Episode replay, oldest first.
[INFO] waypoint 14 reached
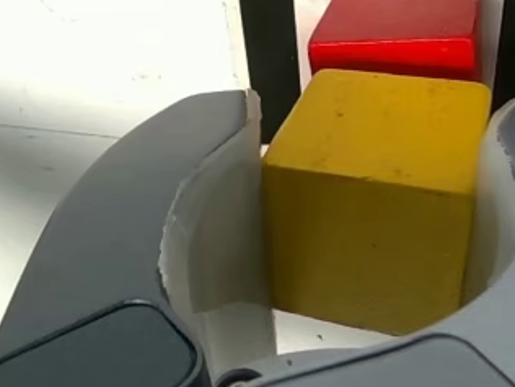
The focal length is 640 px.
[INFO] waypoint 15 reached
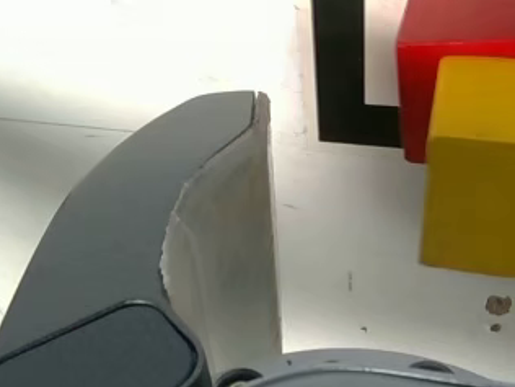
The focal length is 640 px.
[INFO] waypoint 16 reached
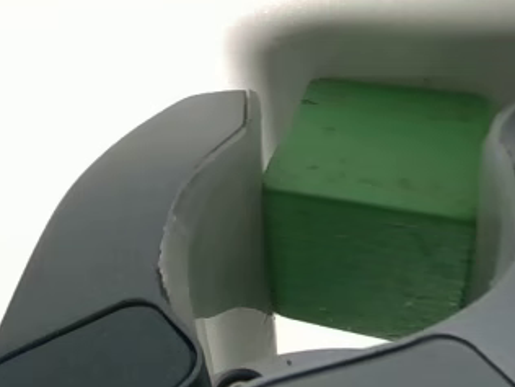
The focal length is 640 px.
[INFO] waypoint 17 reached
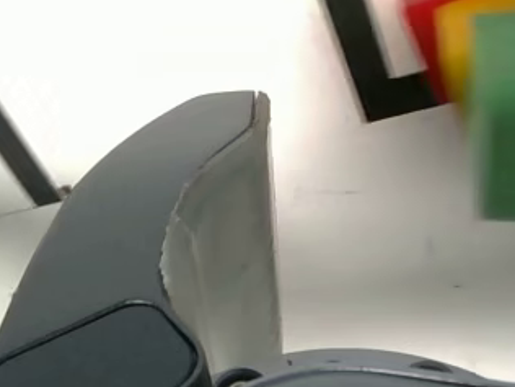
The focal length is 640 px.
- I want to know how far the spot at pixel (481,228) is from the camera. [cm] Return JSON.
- {"result_cm": 30.7}
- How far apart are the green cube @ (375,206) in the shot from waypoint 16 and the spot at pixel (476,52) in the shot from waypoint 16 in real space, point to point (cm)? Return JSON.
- {"result_cm": 4.6}
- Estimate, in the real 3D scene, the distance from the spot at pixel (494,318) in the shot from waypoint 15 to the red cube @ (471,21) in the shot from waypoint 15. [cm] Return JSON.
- {"result_cm": 15.4}
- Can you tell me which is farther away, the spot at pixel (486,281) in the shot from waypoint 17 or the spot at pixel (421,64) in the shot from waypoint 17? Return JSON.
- {"result": "spot at pixel (486,281) in the shot from waypoint 17"}
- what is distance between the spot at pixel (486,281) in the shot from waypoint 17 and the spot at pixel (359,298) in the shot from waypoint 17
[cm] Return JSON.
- {"result_cm": 6.7}
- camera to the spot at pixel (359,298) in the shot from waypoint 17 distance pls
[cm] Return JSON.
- {"result_cm": 35.0}
